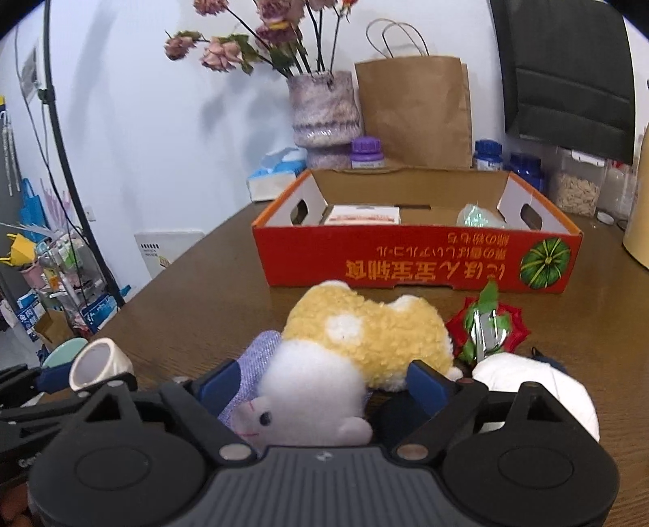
- the point at x=112, y=170 camera distance: 35 inches
- the point at x=491, y=300 distance from lens: 8 inches
- the point at x=558, y=154 vs the point at x=205, y=303 closest: The point at x=205, y=303
- the point at x=493, y=341 z-depth: 7 inches
